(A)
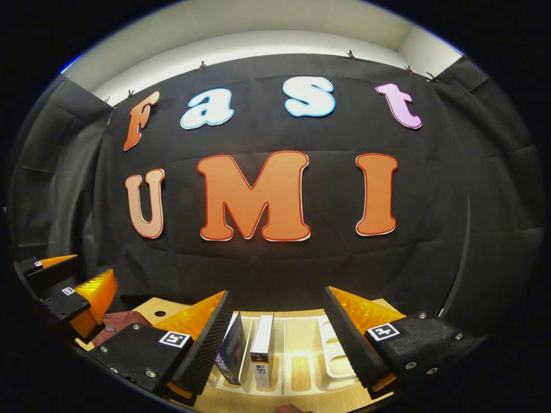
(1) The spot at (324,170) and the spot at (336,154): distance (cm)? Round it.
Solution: 8 cm.
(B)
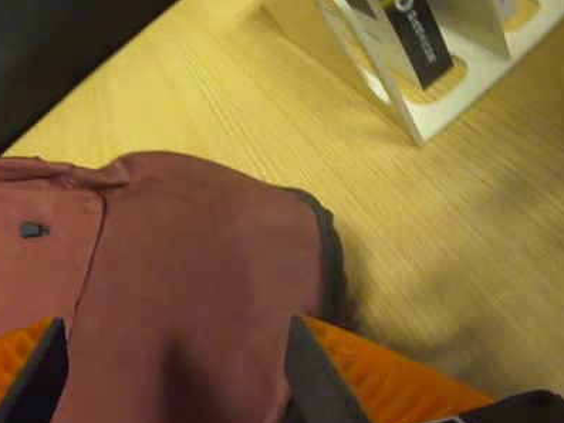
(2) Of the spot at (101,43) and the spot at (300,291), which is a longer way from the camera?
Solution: The spot at (101,43).
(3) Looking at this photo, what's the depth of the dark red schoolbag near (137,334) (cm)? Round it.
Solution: 24 cm.
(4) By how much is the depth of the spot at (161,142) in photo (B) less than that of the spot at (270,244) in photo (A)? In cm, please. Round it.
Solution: 17 cm.
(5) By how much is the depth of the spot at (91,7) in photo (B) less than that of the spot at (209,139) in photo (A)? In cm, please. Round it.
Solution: 8 cm.
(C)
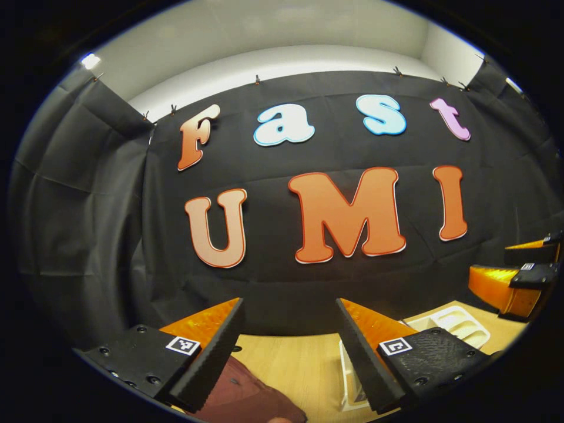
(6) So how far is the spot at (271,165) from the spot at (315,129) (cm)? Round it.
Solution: 22 cm.
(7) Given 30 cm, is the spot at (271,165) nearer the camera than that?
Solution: Nope.
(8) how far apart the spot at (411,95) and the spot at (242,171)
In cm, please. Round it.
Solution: 88 cm.
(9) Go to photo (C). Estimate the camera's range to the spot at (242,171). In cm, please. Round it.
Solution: 65 cm.
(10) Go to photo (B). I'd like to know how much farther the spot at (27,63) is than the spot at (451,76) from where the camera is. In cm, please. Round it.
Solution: 27 cm.
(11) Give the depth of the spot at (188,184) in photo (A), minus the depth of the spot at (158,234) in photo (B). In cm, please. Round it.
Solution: 33 cm.
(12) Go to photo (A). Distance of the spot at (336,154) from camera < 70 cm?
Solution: Yep.
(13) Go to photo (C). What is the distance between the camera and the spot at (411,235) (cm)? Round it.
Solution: 54 cm.
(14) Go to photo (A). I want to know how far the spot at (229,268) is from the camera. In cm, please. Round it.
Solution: 61 cm.
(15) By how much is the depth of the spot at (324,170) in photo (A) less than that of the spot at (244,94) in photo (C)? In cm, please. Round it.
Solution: 12 cm.
